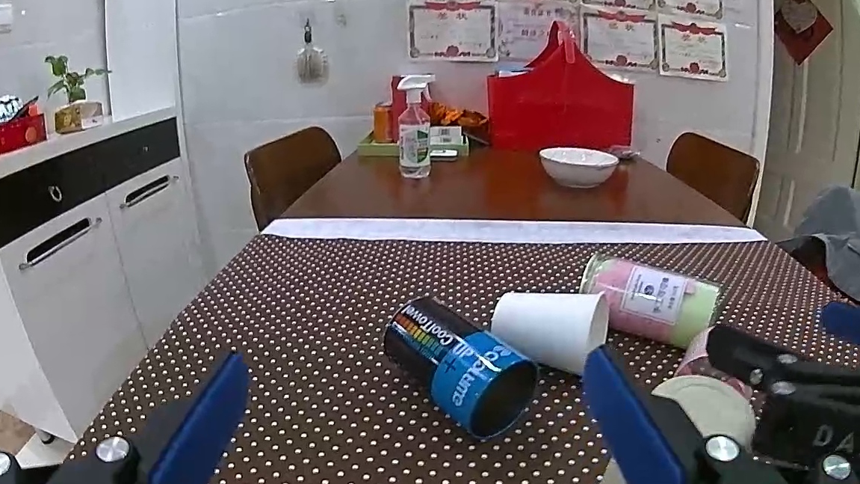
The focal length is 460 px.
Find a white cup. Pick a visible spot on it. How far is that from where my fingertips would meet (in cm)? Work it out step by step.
Where the fingertips would meet: pixel (412, 348), depth ≈ 13.1 cm
White cup: pixel (553, 330), depth ≈ 34.5 cm
Ahead = object depth - fingertip depth = 34.5 - 13.1 = 21.4 cm
Right of the fingertips ≈ 11.0 cm
Down from the fingertips ≈ 4.6 cm
Straight-line distance = sqrt(ahead^2 + right^2 + down^2) = sqrt(21.4^2 + 11.0^2 + 4.6^2) = 24.5 cm
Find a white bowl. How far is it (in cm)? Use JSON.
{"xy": [569, 164], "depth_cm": 86.3}
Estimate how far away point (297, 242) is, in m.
0.652
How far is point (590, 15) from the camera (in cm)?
127.5
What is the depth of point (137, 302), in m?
1.262
